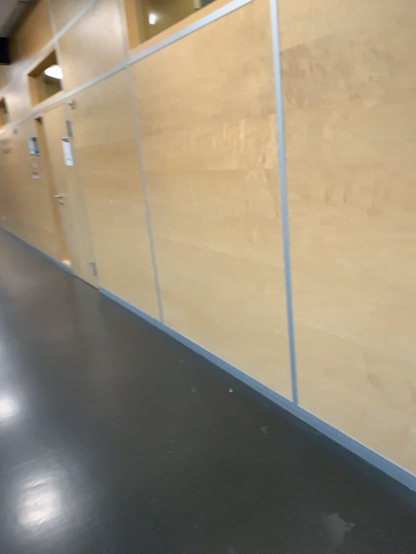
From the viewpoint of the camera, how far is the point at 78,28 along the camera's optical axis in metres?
4.01

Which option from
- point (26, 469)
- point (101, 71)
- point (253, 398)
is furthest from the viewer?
point (101, 71)

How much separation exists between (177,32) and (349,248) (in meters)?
1.66

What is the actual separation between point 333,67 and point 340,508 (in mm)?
1725

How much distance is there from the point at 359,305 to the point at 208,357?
1525 mm

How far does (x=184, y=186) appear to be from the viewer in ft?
9.82

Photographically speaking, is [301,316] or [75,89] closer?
[301,316]

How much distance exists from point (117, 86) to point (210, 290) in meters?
1.80

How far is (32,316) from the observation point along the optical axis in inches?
177

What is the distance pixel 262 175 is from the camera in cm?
228

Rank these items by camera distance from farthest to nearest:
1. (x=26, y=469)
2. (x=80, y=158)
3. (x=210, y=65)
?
(x=80, y=158), (x=210, y=65), (x=26, y=469)

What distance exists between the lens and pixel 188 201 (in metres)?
2.98

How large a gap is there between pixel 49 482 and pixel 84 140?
10.8 feet

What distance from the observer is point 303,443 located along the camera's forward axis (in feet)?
7.31

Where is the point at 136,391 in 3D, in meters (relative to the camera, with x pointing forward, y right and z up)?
(2.89, -0.44, -0.76)

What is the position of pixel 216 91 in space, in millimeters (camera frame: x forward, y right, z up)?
(2453, 51, 960)

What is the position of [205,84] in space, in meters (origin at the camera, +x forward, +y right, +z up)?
(2.53, -0.01, 1.02)

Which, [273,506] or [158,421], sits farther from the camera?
[158,421]

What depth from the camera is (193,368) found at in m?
3.16

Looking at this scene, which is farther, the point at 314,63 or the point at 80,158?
the point at 80,158

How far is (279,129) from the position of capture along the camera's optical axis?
6.89ft

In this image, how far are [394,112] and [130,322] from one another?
3083mm

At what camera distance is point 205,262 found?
2.95m
